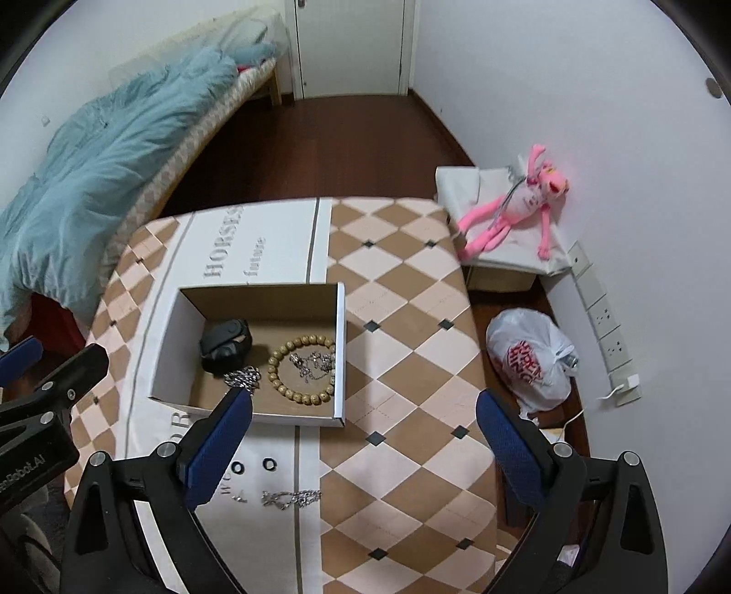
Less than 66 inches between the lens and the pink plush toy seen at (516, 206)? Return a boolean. True
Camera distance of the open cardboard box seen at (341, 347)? Around 8.6 inches
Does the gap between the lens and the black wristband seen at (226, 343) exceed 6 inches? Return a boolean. True
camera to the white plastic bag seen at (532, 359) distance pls Around 21.5 inches
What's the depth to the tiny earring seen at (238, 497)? Around 8.4 inches
